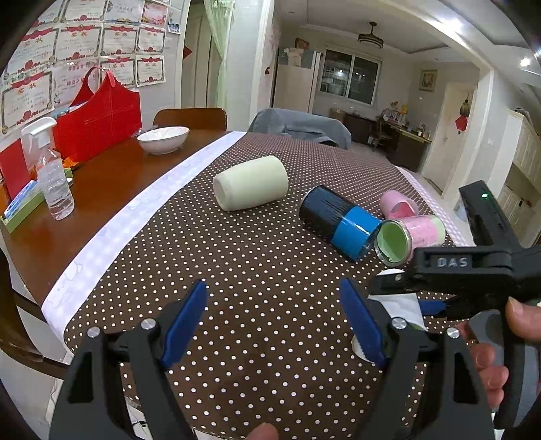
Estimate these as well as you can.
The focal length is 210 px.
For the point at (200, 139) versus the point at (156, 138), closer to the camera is the point at (156, 138).
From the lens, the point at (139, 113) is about 690 mm away.
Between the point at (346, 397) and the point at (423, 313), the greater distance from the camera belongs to the point at (423, 313).
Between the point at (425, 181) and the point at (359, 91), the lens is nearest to the point at (425, 181).
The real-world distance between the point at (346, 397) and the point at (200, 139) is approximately 765 mm.
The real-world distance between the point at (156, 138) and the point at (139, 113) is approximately 349 mm.
